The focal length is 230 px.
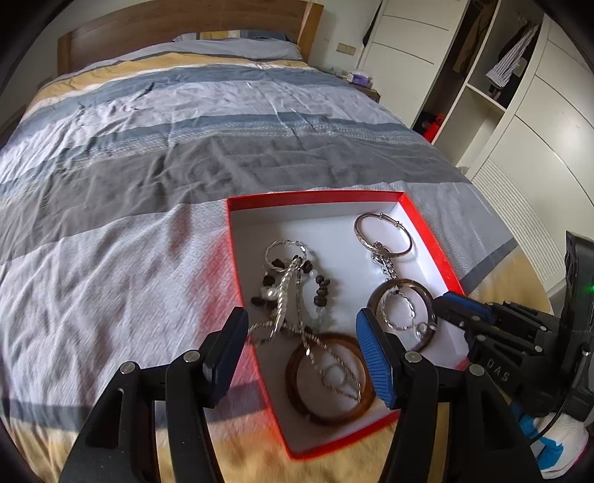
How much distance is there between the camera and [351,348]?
0.174 metres

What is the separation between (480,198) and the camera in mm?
434

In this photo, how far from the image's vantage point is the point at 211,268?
18.8 cm

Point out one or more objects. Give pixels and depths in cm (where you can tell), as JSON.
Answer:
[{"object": "striped bed", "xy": [156, 156], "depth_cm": 26.3}, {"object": "red box", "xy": [431, 238], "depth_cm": 22.6}, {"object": "amber bangle", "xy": [297, 386]}, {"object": "silver chain necklace", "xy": [284, 294]}, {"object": "beaded bracelet", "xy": [319, 290]}, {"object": "white wardrobe", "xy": [520, 123]}]

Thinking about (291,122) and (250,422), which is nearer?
(250,422)

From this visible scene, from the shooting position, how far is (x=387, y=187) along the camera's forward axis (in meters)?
0.319

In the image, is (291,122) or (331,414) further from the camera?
(291,122)

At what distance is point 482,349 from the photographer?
0.103 metres

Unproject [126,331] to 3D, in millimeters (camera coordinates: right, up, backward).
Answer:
(-141, -63, -136)

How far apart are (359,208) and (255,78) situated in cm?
67.1

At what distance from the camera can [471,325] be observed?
5.06 inches

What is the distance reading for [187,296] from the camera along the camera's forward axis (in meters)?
0.168

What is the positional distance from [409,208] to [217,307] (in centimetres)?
23.2

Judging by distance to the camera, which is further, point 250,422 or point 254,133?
point 254,133

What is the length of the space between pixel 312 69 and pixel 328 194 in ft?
3.599

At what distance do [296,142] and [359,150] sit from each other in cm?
12.0

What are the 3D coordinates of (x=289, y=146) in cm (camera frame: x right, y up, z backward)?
(-2.0, 16.9, -33.5)

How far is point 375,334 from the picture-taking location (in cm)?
8.9
